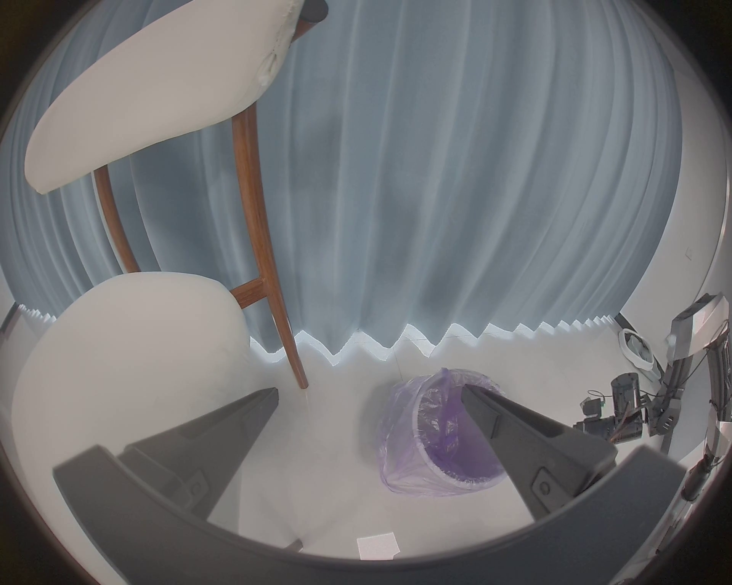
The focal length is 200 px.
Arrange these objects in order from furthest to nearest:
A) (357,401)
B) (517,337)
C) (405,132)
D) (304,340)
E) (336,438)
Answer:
(517,337) > (304,340) > (357,401) > (336,438) > (405,132)

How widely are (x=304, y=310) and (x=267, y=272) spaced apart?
1.058 ft

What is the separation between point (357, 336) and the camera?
699 millimetres

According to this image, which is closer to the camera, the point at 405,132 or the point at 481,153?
the point at 405,132

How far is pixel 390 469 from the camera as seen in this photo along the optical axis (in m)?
0.397

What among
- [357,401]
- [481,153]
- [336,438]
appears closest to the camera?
[481,153]

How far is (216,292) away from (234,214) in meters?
0.197

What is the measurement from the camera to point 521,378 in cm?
62.8

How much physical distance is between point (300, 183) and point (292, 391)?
547mm

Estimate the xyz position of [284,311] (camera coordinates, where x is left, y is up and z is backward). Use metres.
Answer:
(0.143, -0.031, -0.335)

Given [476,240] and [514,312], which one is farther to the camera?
[514,312]

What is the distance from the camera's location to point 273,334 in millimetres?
548

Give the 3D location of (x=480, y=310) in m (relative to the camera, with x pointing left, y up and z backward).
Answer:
(-0.446, -0.065, -0.702)

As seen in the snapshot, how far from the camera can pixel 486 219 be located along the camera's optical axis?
0.450m

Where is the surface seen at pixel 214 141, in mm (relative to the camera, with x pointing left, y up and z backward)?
(272, 273, -241)

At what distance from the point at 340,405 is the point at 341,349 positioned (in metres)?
0.175

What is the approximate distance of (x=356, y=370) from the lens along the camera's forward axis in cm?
61.5

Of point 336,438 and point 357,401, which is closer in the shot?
point 336,438

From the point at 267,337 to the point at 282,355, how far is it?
12.0 centimetres

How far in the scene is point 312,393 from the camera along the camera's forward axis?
53.0cm

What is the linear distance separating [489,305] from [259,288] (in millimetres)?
745

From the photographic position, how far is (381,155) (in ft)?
1.133

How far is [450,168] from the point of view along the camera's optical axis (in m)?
0.379
